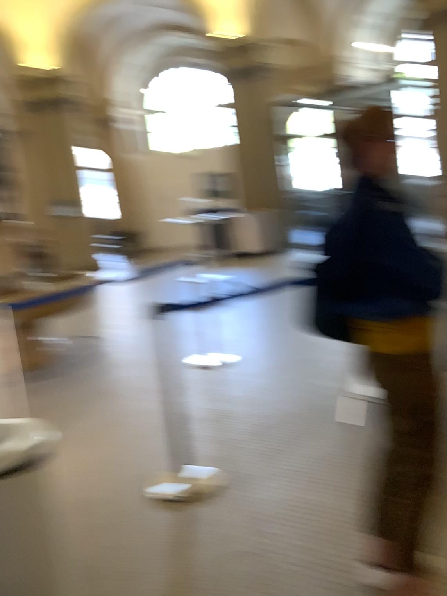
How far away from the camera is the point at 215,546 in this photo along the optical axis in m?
2.66

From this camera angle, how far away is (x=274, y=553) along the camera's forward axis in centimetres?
256

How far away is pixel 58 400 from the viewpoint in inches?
191

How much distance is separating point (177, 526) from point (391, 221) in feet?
5.78

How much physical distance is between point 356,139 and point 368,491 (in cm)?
125

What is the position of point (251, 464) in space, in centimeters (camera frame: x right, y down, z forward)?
(15, 88, 338)

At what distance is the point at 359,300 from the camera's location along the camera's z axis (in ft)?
6.38

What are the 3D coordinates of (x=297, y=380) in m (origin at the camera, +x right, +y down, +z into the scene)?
(0.56, 0.61, 4.75)

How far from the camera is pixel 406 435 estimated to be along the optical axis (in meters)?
1.94

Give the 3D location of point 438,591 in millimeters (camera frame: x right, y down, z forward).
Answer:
(764, 1039, 2286)

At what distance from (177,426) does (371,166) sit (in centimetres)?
261

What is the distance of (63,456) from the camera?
379 centimetres

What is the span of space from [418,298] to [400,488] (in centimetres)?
60

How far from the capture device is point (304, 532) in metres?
2.66

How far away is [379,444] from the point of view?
2.16 meters

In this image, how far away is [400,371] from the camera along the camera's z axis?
75.3 inches
